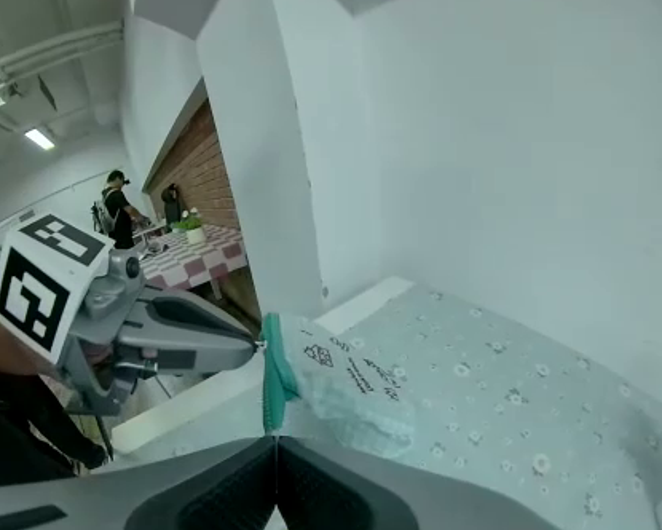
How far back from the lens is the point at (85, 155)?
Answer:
3157 millimetres
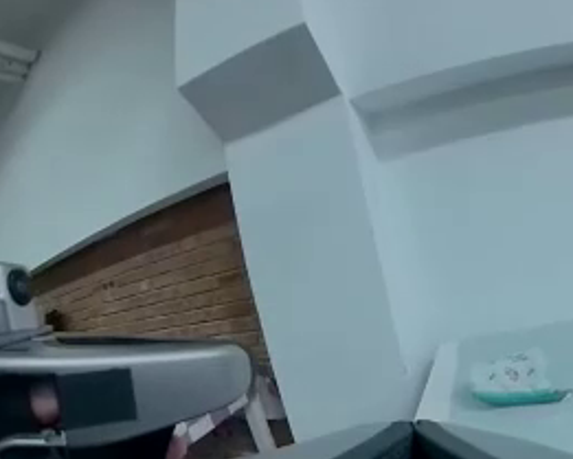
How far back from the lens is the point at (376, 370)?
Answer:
796 millimetres
